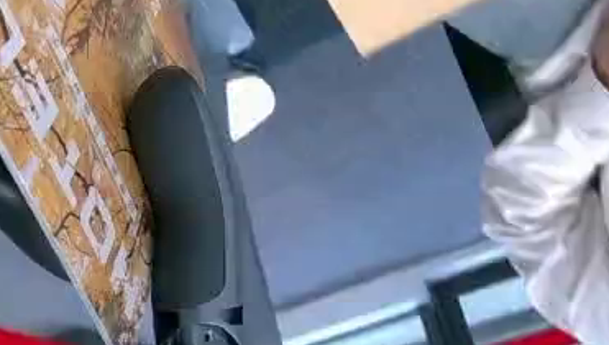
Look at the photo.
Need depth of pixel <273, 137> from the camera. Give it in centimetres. Approximately 217.7 centimetres.
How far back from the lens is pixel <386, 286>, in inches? Approximately 140.7 inches.
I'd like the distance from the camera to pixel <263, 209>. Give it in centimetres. Approximately 257.2 centimetres.
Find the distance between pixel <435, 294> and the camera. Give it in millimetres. Approximately 3722 millimetres.
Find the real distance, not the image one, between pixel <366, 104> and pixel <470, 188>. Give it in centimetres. Approximately 87.8 centimetres.
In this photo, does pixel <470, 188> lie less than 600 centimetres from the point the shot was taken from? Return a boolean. True
